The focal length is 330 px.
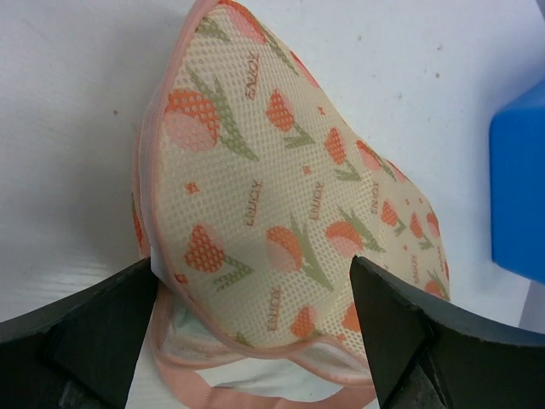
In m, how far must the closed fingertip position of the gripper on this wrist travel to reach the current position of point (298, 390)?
0.20

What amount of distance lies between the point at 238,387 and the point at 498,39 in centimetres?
49.5

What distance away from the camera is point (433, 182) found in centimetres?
37.6

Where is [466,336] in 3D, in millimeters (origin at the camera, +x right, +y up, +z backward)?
(40, -25, -68)

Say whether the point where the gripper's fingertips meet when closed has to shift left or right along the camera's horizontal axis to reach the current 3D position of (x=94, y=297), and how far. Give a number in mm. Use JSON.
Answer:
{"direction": "left", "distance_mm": 44}

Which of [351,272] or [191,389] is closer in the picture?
[351,272]

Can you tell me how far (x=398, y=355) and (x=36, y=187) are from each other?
0.17m

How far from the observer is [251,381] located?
0.26 metres

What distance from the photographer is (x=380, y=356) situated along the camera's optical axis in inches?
4.47

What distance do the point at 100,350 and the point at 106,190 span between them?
4.22 inches

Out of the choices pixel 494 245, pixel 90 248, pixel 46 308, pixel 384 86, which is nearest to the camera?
pixel 46 308

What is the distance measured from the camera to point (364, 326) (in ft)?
0.43

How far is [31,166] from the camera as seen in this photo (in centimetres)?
16.2

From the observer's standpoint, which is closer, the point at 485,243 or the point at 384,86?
the point at 384,86

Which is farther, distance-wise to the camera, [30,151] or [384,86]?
[384,86]

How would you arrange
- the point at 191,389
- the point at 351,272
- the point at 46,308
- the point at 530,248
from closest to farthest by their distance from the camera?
1. the point at 46,308
2. the point at 351,272
3. the point at 191,389
4. the point at 530,248

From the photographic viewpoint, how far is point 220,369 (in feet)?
0.78

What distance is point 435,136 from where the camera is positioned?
14.36 inches

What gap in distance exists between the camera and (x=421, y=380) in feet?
0.28

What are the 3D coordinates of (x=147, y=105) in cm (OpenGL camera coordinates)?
(-6.9, 6.1, -18.7)

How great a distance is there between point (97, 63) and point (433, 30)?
31.6 centimetres

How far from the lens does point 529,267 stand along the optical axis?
46.7 cm

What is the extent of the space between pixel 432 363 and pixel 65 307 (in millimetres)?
96

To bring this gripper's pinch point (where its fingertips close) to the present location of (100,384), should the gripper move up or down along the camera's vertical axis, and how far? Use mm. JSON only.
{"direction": "down", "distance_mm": 25}

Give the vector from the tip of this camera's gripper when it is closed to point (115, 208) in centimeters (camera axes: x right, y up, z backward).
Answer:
(-7.9, 2.8, -3.8)

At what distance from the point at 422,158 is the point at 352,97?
127 mm

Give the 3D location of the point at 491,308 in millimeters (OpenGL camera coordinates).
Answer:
(367, -157, -552)
